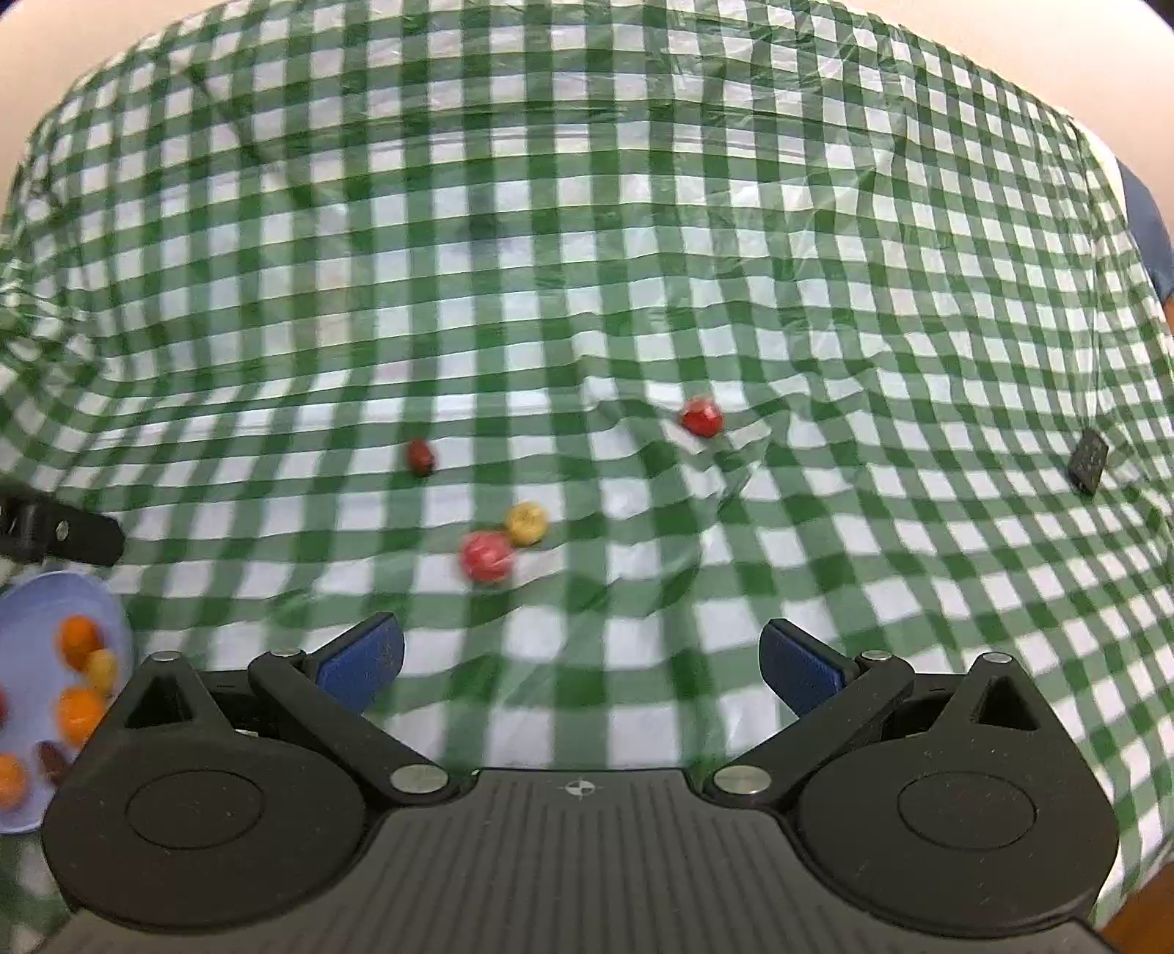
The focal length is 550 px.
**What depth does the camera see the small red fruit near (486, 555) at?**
From the viewpoint of this photo, the small red fruit near (486, 555) is 31.2 centimetres away.

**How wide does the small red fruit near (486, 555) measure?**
The width of the small red fruit near (486, 555) is 3.1 centimetres.

